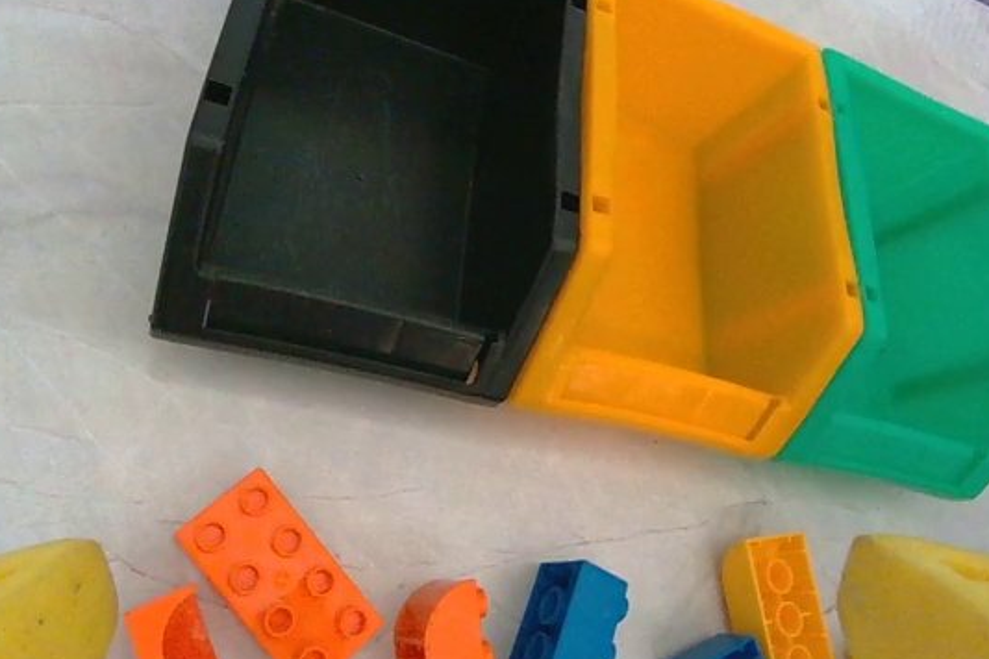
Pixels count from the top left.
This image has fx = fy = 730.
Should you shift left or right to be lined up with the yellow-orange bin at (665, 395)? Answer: I'd say right.
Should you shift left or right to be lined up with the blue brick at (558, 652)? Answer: I'd say right.
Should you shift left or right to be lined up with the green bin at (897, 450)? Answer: I'd say right.
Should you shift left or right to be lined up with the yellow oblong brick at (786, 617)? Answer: I'd say right.
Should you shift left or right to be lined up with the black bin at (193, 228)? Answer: I'd say left.
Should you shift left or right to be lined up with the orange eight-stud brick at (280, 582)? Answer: I'd say left.
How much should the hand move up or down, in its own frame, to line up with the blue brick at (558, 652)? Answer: For the arm to point straight at the blue brick at (558, 652), its up/down shift in gripper coordinates is 13.2 cm down.
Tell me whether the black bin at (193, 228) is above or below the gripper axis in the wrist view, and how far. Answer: Roughly 0.1 cm up.
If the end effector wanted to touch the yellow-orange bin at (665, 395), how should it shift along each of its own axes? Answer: Using the gripper's own axes, the move from the fingertips to the yellow-orange bin at (665, 395) is 7.3 cm right, 7.7 cm down and 16.0 cm forward.
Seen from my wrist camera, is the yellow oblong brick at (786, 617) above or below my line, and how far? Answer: Looks like 16.7 cm down.
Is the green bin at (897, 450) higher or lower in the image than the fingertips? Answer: The green bin at (897, 450) is higher in the image.
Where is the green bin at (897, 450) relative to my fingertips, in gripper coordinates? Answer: The fingertips will meet the green bin at (897, 450) after a gripper-frame move of 18.4 cm right, 12.2 cm down and 18.3 cm forward.
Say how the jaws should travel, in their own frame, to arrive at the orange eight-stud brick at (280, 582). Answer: The gripper should go 5.8 cm left, 10.0 cm down and 9.2 cm forward.
